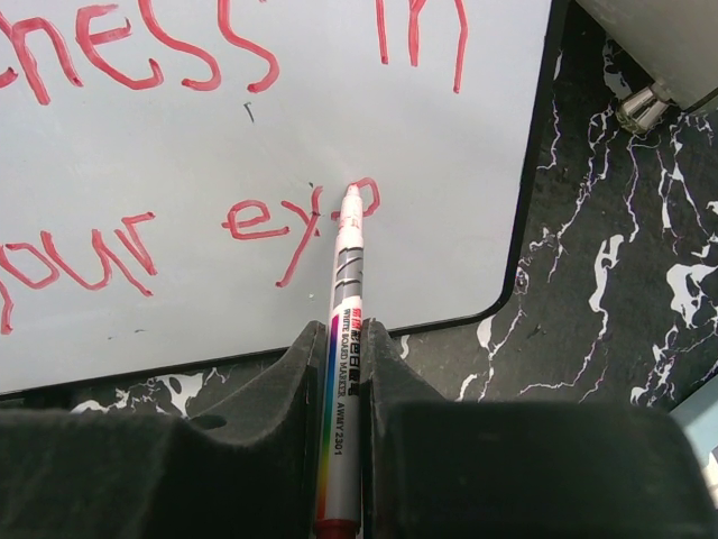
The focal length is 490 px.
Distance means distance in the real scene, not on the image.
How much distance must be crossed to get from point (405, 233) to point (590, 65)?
0.214m

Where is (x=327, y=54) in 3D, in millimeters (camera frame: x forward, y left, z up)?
(154, 10, 68)

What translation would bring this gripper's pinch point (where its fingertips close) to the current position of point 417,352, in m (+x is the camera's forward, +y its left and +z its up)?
(0.127, -0.038, -0.028)

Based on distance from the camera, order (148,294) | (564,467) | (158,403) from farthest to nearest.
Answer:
1. (158,403)
2. (148,294)
3. (564,467)

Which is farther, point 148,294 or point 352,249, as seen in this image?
point 148,294

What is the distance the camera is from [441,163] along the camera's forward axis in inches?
7.39

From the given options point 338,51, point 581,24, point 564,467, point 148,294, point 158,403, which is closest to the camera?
point 564,467

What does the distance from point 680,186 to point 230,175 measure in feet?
0.938

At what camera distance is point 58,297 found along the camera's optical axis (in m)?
0.202

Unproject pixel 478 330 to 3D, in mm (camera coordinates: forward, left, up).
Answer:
(281, -70, -36)

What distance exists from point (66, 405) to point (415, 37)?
250 millimetres

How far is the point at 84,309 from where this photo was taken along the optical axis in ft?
0.685

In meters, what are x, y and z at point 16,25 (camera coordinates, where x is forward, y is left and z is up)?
(0.137, 0.096, 0.068)

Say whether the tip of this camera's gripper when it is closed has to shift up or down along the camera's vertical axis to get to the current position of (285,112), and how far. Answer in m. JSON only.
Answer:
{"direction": "up", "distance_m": 0.072}

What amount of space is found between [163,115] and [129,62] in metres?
0.018

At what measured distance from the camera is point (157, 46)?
0.146 meters

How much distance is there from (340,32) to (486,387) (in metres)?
0.204

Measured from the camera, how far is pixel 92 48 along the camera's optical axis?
144 millimetres

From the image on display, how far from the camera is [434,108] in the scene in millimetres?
172

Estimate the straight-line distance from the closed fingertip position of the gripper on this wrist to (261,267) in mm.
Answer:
73

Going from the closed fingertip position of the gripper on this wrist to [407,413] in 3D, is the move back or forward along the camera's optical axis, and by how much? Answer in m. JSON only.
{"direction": "back", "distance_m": 0.110}

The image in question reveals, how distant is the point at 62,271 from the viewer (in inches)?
7.65

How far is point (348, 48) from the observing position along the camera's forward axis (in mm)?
154

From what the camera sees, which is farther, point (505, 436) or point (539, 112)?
point (539, 112)

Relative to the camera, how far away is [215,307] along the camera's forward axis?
21.9 cm

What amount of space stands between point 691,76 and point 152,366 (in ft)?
0.968

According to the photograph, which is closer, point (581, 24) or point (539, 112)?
point (539, 112)
